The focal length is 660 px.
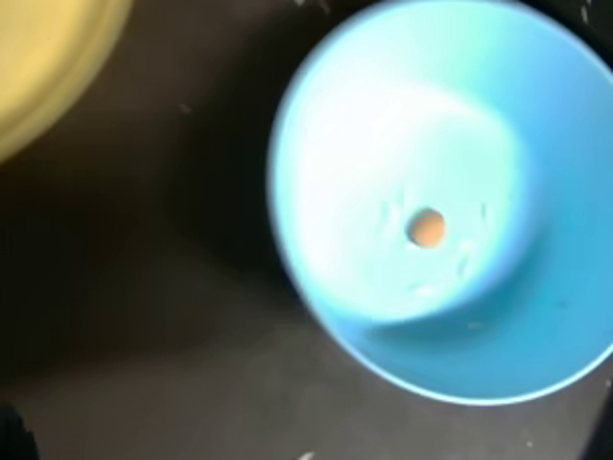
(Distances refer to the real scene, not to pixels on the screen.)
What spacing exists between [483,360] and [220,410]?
0.269ft

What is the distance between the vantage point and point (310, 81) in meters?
0.178

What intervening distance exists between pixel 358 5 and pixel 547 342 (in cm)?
13.2

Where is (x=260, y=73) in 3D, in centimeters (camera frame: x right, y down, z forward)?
(-1.6, -5.4, 22.3)

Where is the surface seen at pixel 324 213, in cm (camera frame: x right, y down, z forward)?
(0.6, -0.5, 21.8)

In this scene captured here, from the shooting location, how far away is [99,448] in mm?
196

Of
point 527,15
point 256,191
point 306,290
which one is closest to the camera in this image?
point 306,290

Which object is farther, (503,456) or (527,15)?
(503,456)

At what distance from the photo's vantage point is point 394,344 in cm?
20.9

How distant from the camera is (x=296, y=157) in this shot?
18.9 centimetres

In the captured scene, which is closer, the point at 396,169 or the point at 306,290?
the point at 306,290

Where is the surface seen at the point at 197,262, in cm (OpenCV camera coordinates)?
(-3.4, 1.0, 20.9)

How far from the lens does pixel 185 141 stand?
0.214m

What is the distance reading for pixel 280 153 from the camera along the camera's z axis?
0.171m

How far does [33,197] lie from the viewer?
7.98 inches

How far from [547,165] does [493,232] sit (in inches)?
1.15

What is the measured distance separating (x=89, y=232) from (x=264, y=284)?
5.7 centimetres

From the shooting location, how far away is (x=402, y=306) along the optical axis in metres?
0.219

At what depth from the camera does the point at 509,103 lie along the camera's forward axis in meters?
0.221

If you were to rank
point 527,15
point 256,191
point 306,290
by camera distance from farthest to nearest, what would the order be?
1. point 256,191
2. point 527,15
3. point 306,290

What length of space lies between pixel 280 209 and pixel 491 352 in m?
0.083

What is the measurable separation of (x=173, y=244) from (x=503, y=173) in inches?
4.62

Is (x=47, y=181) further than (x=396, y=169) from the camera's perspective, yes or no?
No
